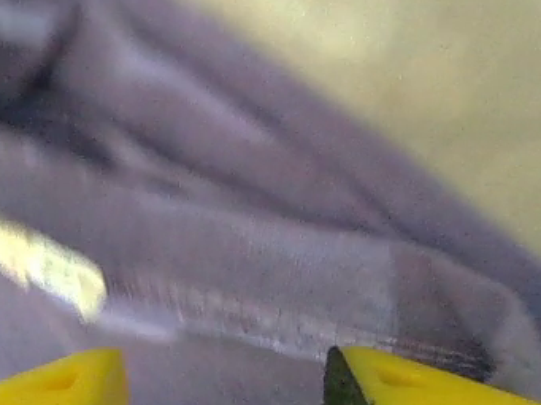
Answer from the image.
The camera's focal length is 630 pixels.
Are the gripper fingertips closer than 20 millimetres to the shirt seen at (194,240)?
no
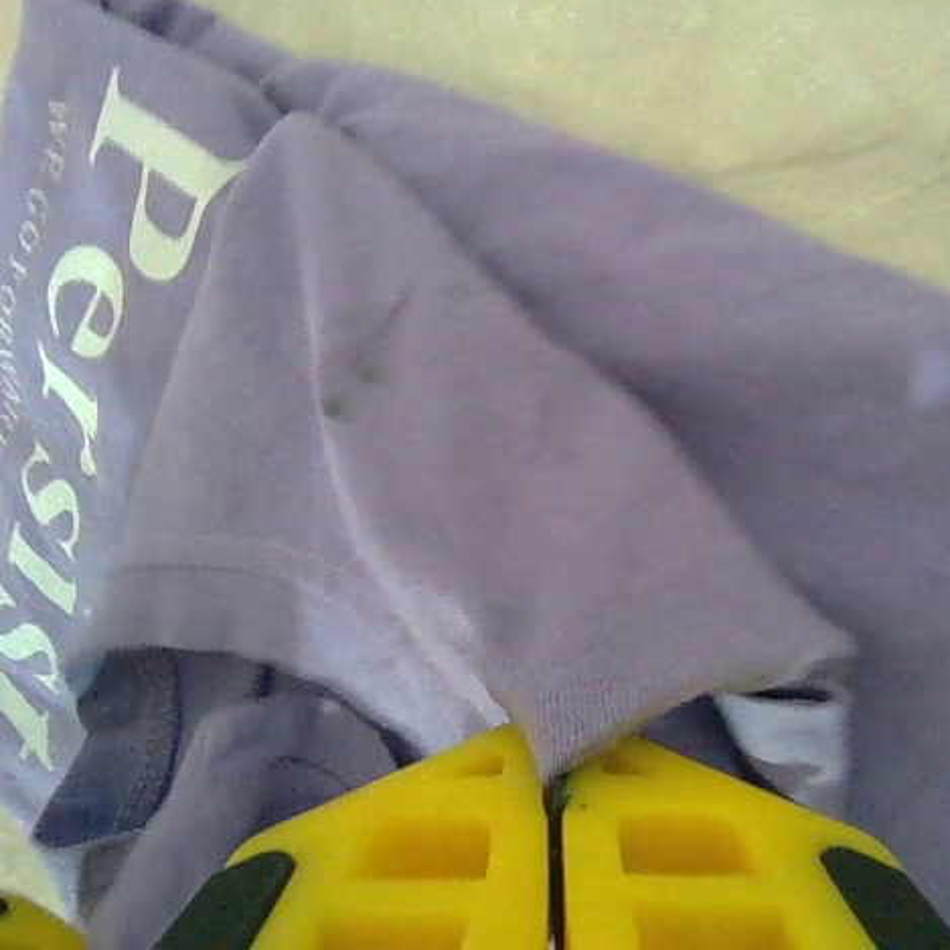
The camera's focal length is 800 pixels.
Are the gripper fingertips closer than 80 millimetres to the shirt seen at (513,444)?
yes
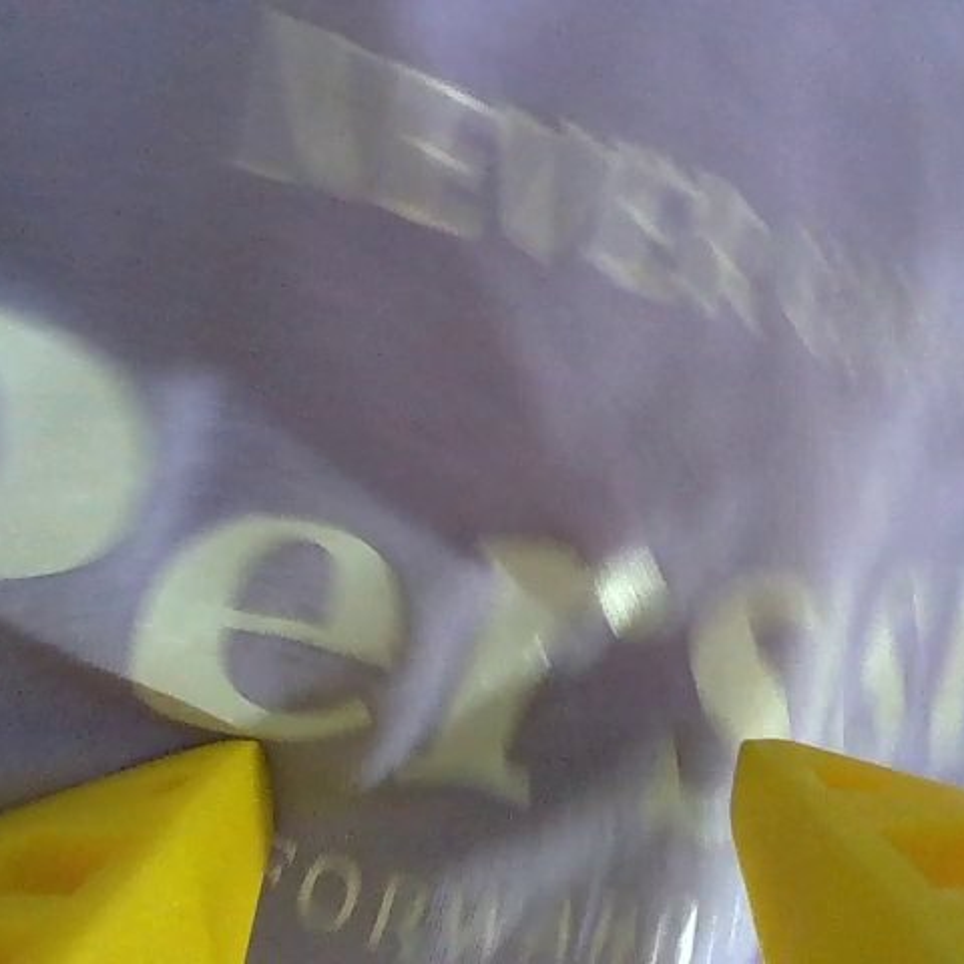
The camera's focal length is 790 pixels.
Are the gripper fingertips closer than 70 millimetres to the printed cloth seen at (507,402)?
yes
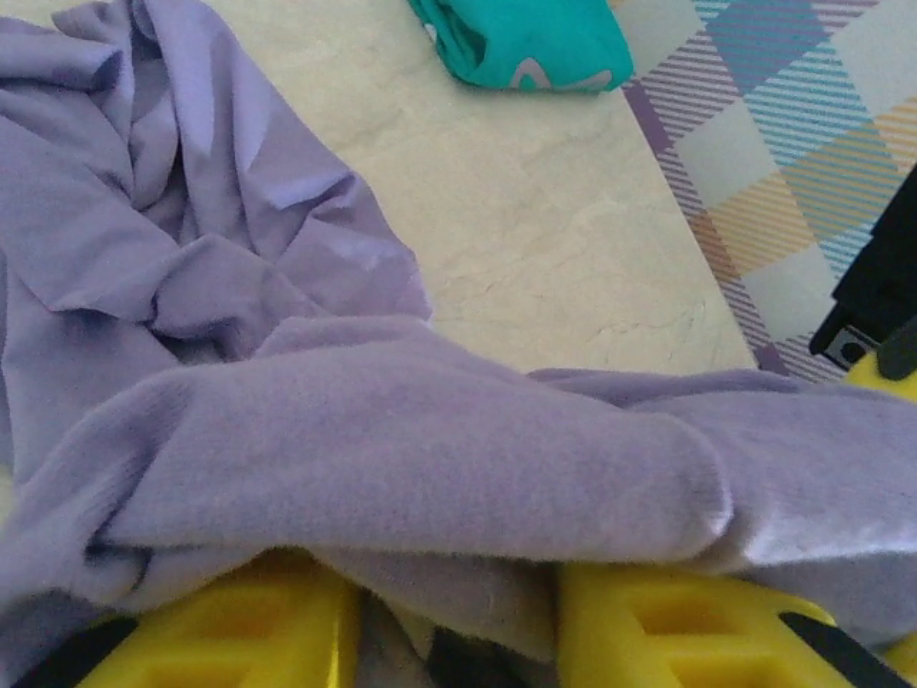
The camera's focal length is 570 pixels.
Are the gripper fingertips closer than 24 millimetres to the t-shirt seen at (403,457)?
no
